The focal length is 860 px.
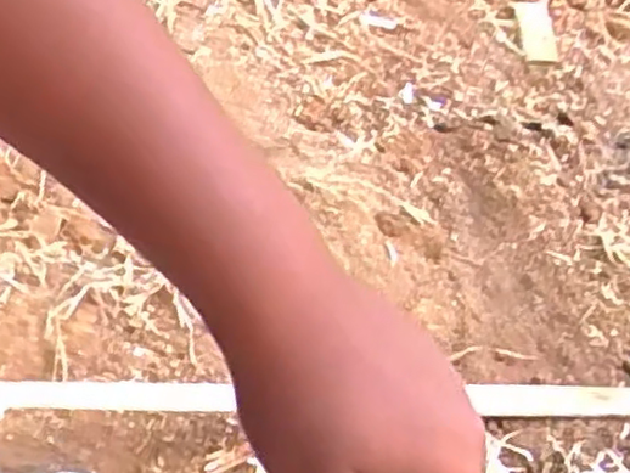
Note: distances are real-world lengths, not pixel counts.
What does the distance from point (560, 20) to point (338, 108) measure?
15.94 inches

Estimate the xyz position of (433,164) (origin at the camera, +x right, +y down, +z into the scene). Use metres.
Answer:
(0.109, -0.066, 0.792)

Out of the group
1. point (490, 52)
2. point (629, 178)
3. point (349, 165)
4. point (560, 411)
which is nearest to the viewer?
point (560, 411)

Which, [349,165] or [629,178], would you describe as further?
[629,178]

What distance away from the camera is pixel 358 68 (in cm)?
83.9

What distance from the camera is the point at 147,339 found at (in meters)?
0.628

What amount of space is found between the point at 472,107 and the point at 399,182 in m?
0.159

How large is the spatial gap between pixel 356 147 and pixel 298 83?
0.086 meters

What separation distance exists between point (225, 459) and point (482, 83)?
20.13 inches

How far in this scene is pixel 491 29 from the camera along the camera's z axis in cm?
100.0

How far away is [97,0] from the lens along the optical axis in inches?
10.94

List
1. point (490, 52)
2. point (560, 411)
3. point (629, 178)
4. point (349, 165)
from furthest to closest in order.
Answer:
1. point (490, 52)
2. point (629, 178)
3. point (349, 165)
4. point (560, 411)

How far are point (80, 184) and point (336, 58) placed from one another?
1.871ft

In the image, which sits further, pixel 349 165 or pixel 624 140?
pixel 624 140

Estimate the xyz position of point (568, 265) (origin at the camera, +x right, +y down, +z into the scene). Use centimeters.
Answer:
(21.4, 2.5, 72.6)

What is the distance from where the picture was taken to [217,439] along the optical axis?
0.588m

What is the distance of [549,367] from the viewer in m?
0.655

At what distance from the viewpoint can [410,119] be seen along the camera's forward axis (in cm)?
82.6

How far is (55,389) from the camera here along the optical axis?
552 mm

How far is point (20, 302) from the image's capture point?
2.062 feet

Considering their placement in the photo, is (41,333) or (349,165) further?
(349,165)

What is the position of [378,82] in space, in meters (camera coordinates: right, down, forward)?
(0.062, -0.151, 0.841)

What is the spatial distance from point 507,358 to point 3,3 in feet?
1.596
